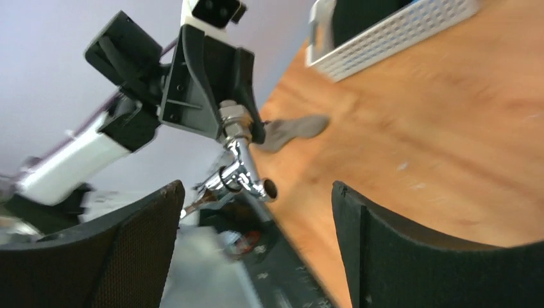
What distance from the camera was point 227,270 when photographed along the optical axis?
62.3 centimetres

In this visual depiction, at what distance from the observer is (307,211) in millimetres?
522

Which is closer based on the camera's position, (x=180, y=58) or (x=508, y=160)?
(x=180, y=58)

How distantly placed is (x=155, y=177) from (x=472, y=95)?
774mm

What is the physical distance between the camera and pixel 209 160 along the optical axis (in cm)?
86.6

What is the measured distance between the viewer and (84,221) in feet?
1.511

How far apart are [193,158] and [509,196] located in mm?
731

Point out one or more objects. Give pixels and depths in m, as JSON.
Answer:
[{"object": "nut", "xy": [234, 122], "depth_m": 0.238}, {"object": "shiny tap", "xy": [247, 176], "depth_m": 0.219}]

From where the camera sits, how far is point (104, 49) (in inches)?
12.13

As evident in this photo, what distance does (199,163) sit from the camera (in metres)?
0.855

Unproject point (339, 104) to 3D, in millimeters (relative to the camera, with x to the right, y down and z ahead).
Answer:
(146, -99, 573)

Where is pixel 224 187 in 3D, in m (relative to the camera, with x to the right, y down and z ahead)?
(-0.038, 0.030, 0.235)

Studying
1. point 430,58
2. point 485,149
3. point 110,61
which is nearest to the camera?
point 110,61

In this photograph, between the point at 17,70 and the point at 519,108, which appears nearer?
the point at 519,108

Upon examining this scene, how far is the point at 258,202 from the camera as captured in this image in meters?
0.642

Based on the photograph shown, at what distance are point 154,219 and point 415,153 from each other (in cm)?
40.4

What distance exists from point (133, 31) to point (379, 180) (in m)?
0.398

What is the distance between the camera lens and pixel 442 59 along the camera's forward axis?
1.446 ft
